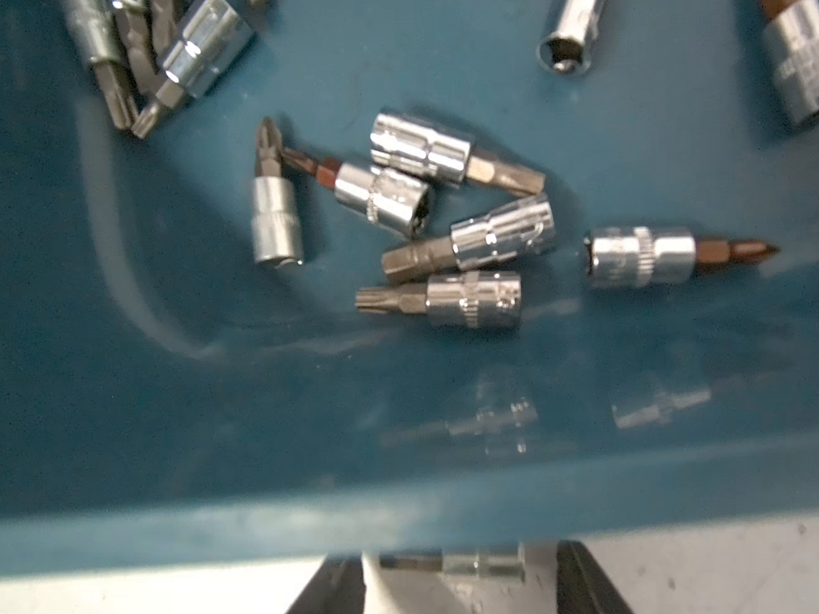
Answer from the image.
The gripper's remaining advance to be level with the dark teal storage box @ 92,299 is 27 mm.
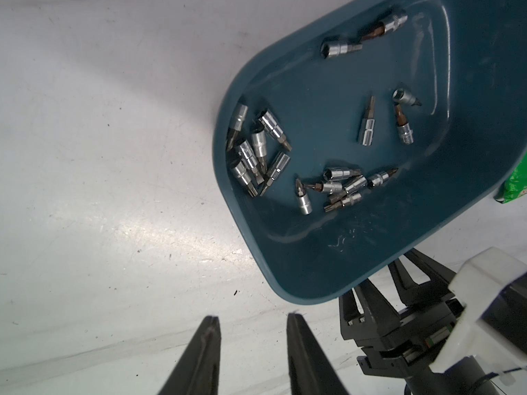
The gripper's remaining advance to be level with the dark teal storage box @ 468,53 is 160 mm.
